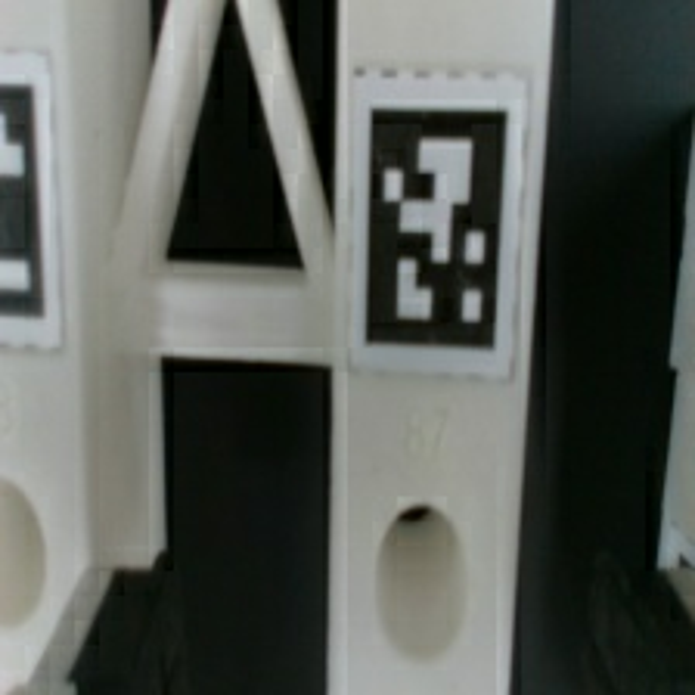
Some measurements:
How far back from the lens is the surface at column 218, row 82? I'd say 100 mm.
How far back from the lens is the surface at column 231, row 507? I'd say 112 mm.
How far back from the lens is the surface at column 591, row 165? I'd say 100 mm.
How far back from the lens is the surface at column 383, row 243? I'd say 74 mm.
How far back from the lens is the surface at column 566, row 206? I'd say 101 mm.
